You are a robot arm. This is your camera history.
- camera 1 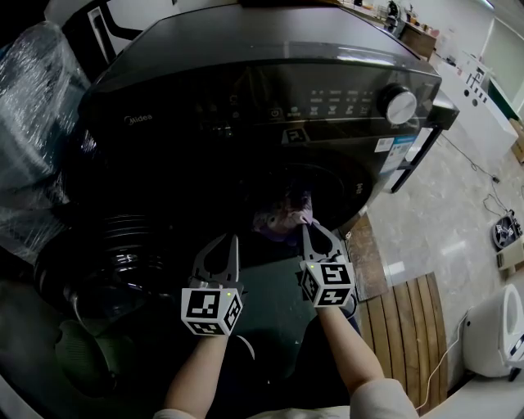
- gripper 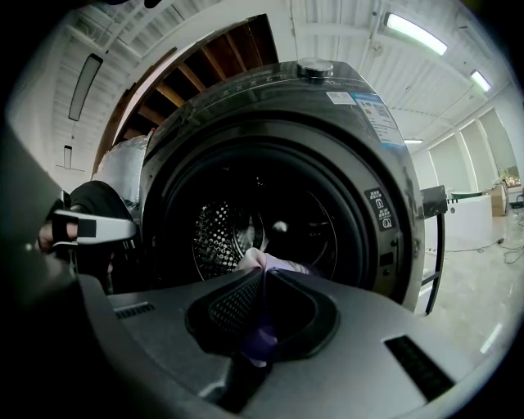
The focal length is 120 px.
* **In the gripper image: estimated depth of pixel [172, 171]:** 8 inches
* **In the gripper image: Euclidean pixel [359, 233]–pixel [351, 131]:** 5 inches
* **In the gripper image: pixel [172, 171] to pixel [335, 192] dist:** 11 inches
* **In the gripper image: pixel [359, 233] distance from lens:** 5 inches
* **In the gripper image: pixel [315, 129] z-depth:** 6 inches
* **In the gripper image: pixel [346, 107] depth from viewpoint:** 5 inches
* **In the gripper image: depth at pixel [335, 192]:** 5 inches
